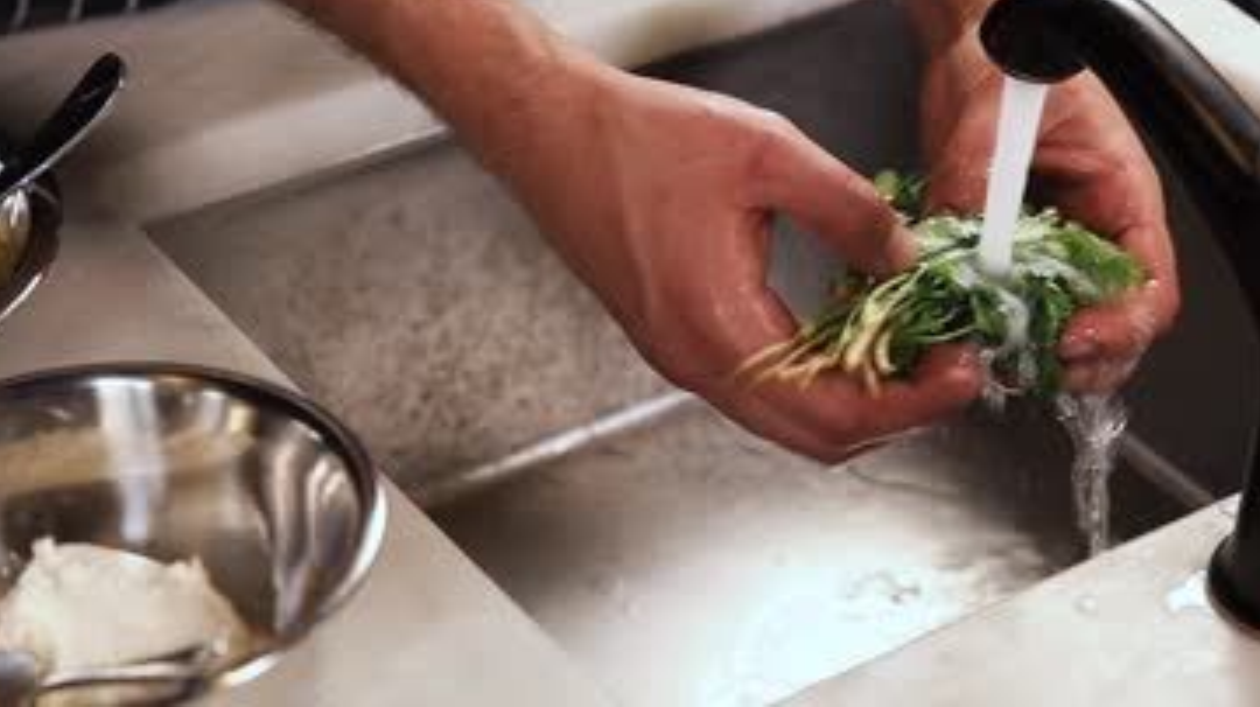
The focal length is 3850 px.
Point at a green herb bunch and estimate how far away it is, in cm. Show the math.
Location: (957, 302)
Opposite edges: (743, 365), (1132, 260)
Apparent size = √((1132 − 743)² + (365 − 260)²) = 403 px
Physical size ≈ 13.2 cm
Distance = focal length × physical size ÷ apparent size = 3850 × 13.2 ÷ 403 = 126.1 cm
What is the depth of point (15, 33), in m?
1.531
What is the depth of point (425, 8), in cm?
132.0
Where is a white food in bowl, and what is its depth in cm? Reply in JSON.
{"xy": [110, 607], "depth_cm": 116.6}
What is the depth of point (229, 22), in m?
1.550
